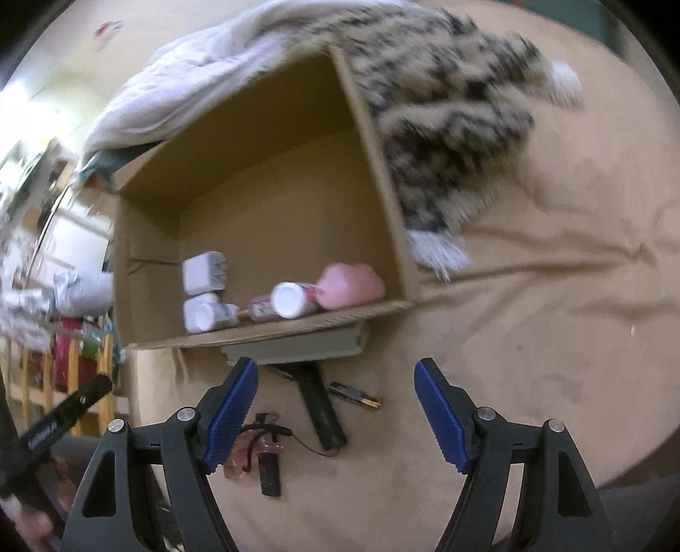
what is distance of the small dark stick seen at (269, 467) to the camera
I need it in millimetres.
Answer: 186 millimetres
Find the distance between the black cylinder seen at (321, 407) and the camera. I need it in millimetres.
Answer: 188 millimetres
i need the depth for the pink blob seen at (350, 285)
I need it in millimetres.
Answer: 201 millimetres
Estimate how far from the lens the grey block seen at (297, 346) is. I need it in millimetres.
Answer: 185 millimetres
Ranking point (304, 116) and point (188, 396) by distance from the camera, which comes out farther?
Answer: Point (188, 396)
I'd like the distance from the camera to the battery seen at (355, 392). I need it in millimetres.
Answer: 188 millimetres
Depth to point (358, 157), please. I need it in millimetres.
Answer: 218 millimetres
